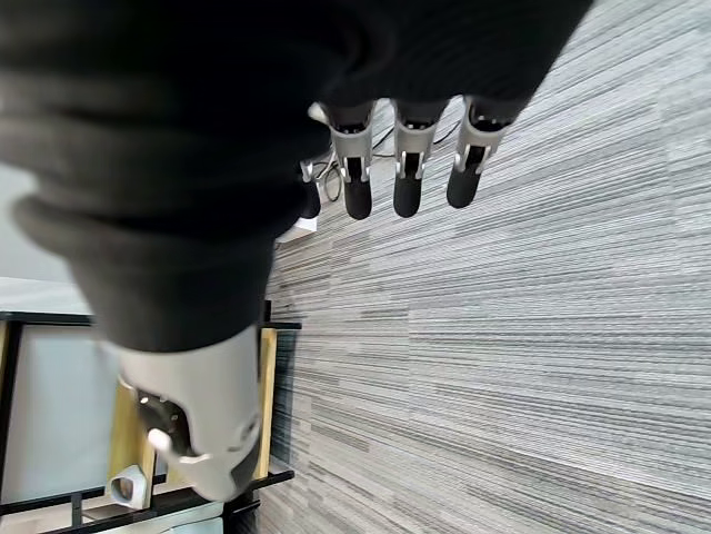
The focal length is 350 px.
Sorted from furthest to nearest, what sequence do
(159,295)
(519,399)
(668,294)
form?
(519,399) → (668,294) → (159,295)

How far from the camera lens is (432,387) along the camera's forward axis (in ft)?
2.540

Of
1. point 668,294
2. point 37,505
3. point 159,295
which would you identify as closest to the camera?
point 159,295

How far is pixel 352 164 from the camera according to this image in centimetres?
14.9

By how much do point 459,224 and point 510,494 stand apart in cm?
53.2

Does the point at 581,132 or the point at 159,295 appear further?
the point at 581,132

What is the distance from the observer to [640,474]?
48.2cm

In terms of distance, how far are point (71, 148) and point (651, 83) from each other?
75.5 centimetres

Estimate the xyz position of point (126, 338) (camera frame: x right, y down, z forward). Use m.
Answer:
(-0.033, 0.008, 0.053)

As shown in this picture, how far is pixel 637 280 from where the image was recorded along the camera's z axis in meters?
0.516

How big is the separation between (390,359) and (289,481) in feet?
2.002

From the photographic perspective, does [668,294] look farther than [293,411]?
No

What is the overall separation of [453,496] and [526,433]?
0.211 m

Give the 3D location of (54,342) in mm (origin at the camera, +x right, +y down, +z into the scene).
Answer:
(-862, 172, 1030)

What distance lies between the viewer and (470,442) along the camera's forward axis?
0.690 meters

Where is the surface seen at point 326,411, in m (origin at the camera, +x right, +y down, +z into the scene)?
(-0.047, 0.383, 1.049)

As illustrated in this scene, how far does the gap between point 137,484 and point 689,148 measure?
1321 millimetres

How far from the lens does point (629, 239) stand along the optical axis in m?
0.528

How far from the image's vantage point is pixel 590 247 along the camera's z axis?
569mm

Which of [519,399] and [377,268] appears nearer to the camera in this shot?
[519,399]

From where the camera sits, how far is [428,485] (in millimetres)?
750

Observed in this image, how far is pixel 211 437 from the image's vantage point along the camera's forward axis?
6.6 cm

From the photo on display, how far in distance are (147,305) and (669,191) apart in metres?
0.684
